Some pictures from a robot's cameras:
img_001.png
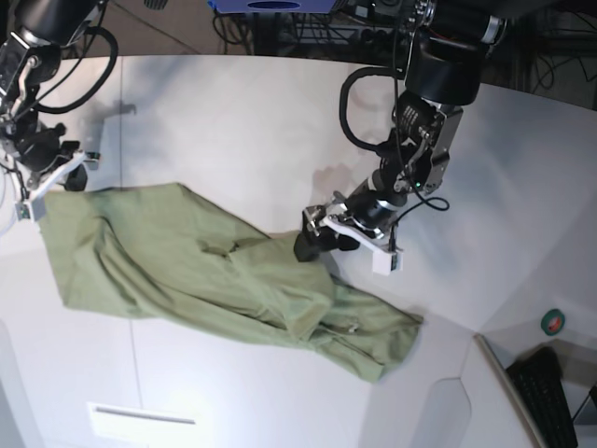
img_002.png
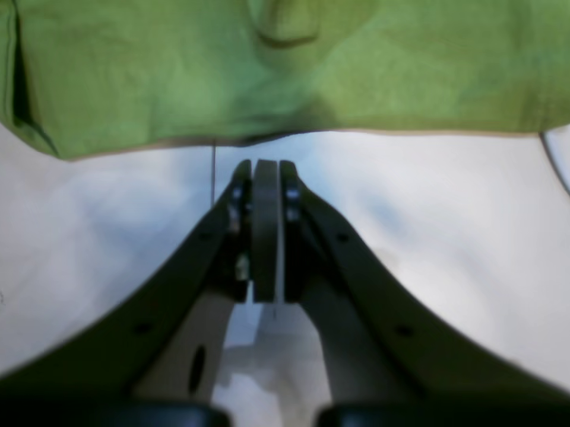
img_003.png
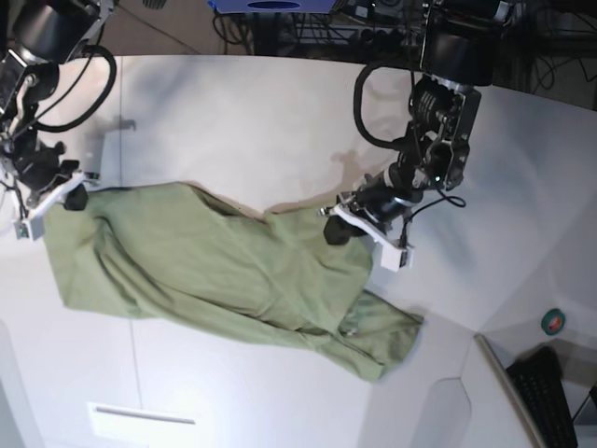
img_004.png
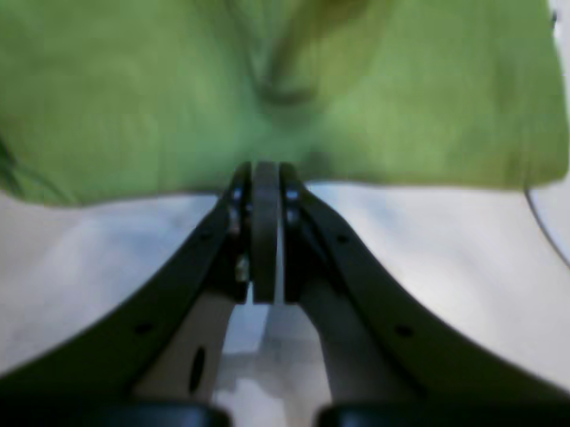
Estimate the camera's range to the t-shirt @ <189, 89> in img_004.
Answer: Somewhere near 17.9 cm.
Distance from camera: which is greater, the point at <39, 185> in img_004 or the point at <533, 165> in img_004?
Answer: It would be the point at <39, 185> in img_004.
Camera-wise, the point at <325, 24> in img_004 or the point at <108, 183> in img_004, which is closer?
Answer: The point at <325, 24> in img_004 is closest.
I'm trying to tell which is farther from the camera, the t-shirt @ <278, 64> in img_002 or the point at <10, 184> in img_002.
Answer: The point at <10, 184> in img_002 is further away.
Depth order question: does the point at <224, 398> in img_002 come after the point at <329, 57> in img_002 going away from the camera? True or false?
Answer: true
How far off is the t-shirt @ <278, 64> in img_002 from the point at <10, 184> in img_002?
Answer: Roughly 18.2 cm in a straight line.
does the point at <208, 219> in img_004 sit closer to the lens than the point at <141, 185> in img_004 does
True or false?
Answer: true
